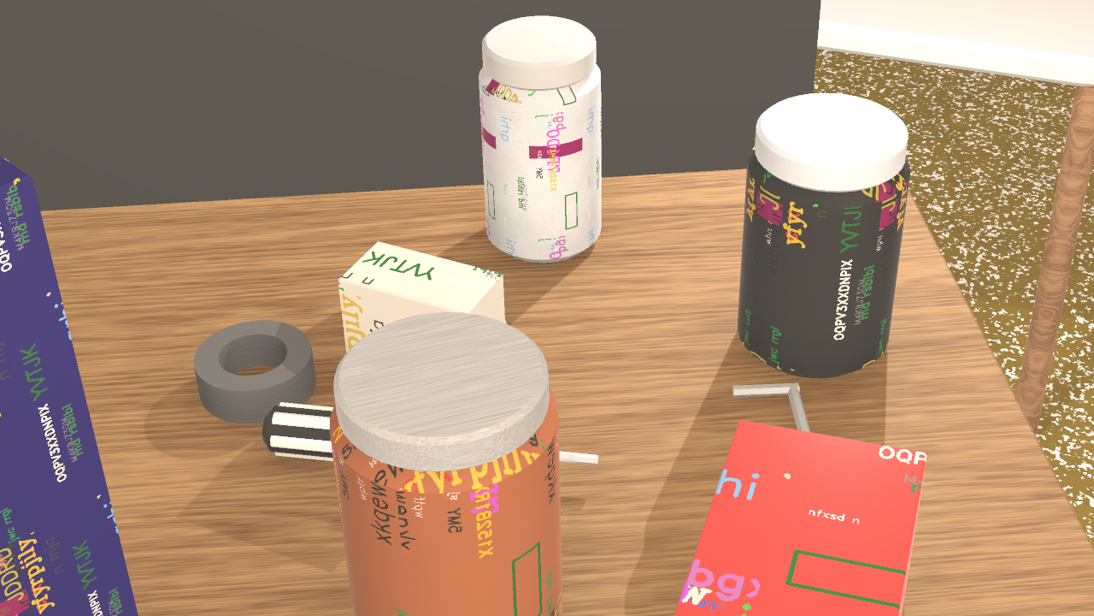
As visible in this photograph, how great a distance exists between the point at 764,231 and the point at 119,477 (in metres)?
0.305

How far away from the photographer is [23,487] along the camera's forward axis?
0.523 metres

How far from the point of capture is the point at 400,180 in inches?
45.54

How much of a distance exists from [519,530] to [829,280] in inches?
8.83

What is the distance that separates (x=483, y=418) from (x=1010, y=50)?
108.8 centimetres

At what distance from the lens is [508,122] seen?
778 millimetres

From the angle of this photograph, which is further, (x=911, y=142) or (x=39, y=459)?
(x=911, y=142)

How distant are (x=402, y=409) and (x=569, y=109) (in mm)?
281

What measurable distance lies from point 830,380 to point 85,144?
24.08 inches

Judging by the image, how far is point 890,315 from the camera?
2.429ft

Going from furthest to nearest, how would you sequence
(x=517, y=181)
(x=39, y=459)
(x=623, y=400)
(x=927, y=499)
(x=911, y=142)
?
(x=911, y=142) > (x=517, y=181) > (x=623, y=400) > (x=927, y=499) > (x=39, y=459)

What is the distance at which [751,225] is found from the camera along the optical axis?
717 millimetres

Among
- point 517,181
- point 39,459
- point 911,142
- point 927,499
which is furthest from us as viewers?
point 911,142

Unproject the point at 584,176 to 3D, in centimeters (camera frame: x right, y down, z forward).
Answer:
(1.9, -6.6, 80.1)

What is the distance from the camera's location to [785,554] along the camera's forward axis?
0.539 m

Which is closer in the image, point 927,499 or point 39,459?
point 39,459

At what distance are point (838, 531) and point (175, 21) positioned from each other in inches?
27.01

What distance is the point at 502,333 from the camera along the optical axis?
56.5cm

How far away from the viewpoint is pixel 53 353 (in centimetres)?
50.9

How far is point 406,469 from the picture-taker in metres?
0.529

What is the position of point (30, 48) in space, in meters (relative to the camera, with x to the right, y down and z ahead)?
(-0.350, -0.176, 1.074)

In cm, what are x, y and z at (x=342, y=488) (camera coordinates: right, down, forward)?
(-7.1, 6.3, 55.3)
